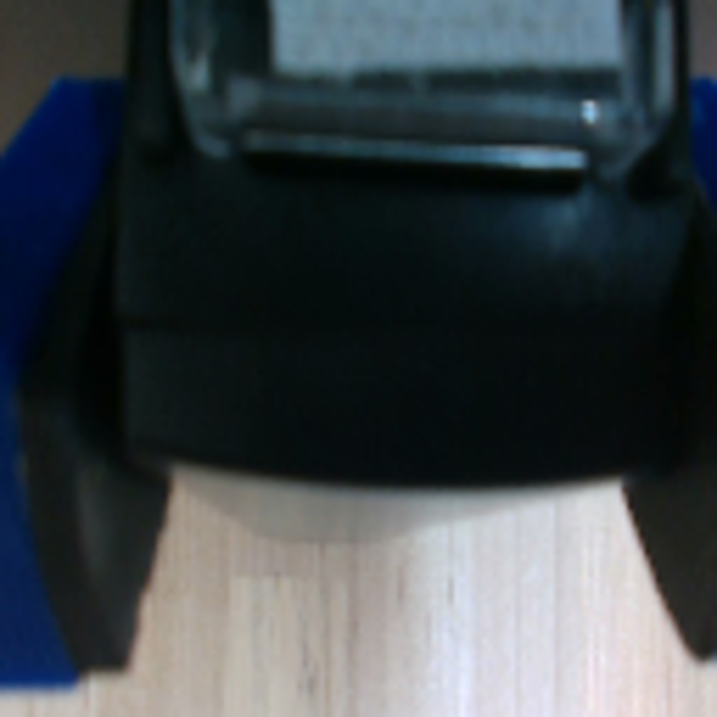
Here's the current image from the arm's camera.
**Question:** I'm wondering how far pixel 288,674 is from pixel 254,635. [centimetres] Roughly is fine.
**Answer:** 1 cm

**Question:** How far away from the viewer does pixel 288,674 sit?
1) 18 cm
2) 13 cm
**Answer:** 1)

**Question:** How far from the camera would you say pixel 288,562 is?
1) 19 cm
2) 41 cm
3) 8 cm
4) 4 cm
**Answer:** 1)

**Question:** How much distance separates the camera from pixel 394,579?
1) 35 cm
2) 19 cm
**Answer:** 2)

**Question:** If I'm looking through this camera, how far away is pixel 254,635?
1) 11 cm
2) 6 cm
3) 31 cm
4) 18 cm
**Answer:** 4)

